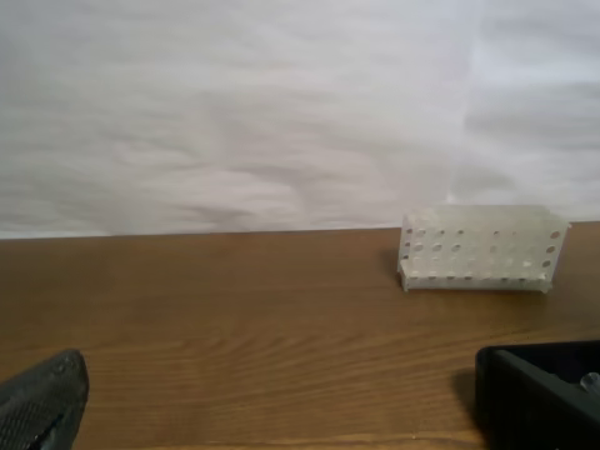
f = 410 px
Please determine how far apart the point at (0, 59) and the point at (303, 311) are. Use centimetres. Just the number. 52.7
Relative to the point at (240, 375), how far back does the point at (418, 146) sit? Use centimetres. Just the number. 24.7
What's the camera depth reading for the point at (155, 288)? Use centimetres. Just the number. 51.2
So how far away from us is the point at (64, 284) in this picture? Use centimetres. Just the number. 51.6
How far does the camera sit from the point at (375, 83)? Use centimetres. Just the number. 58.2
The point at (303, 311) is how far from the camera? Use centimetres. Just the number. 47.1
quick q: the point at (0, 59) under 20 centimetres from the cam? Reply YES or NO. NO.
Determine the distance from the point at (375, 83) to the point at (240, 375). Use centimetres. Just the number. 43.2
